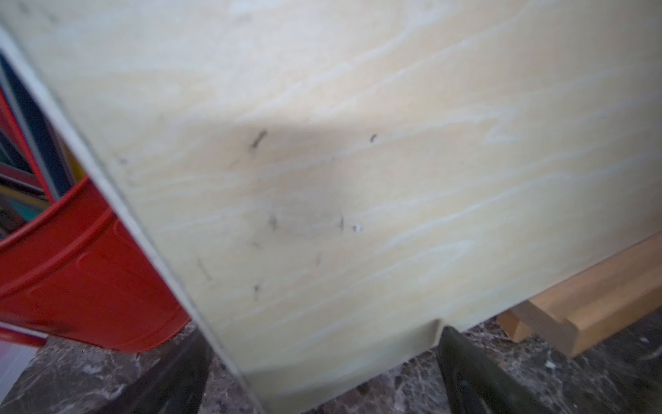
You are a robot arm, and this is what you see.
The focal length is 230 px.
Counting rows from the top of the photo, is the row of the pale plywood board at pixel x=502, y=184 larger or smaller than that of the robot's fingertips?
Smaller.
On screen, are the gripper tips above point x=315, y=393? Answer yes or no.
Yes.
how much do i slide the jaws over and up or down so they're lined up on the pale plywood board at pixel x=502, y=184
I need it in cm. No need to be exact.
Right by 6 cm, up by 6 cm.
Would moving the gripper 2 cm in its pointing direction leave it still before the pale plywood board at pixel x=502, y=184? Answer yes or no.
No.
